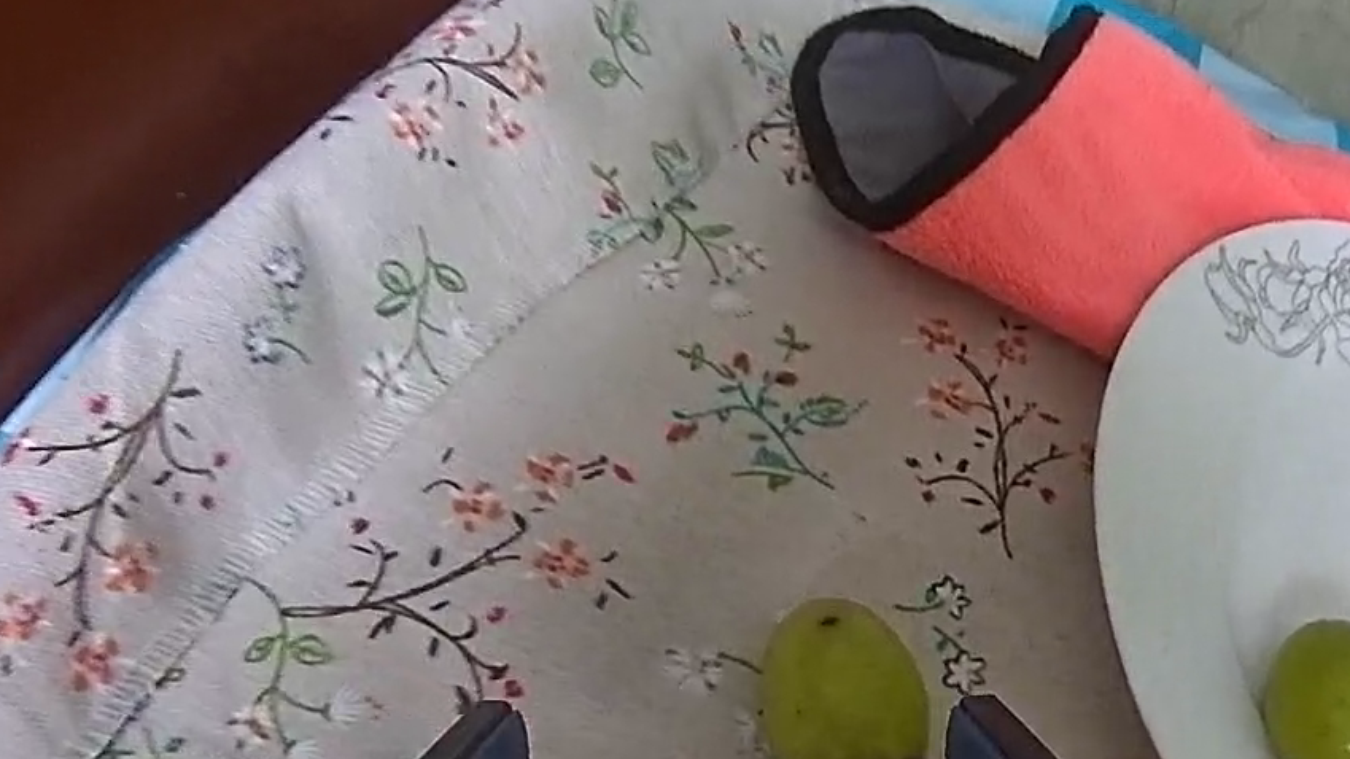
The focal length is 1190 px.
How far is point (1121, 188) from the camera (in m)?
0.270
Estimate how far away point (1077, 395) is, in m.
0.268
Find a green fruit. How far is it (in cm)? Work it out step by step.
Position in the image: (841, 692)
Edge pixels: (769, 751), (910, 653)
Apparent span = √((910 - 769)² + (751 - 653)²) = 172 px
True span ≈ 2.9 cm
Distance from the camera = focal length · true span / apparent span = 1190 · 2.9 / 172 = 20.1 cm
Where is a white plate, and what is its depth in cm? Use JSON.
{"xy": [1338, 427], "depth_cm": 26.2}
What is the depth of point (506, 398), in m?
0.242
